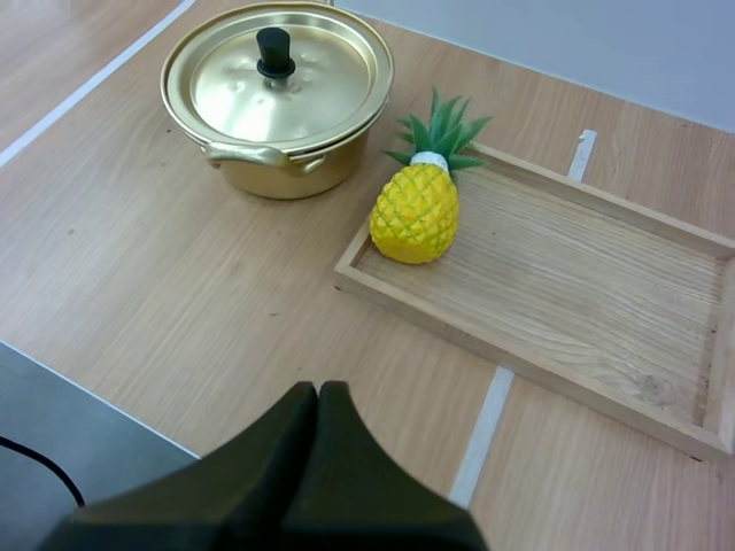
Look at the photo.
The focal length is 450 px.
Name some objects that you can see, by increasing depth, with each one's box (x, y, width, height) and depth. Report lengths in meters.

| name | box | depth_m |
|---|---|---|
| yellow toy pineapple | [370, 90, 120, 174] | 0.278 |
| gold pot | [161, 2, 233, 197] | 0.311 |
| wooden tray | [335, 147, 400, 311] | 0.311 |

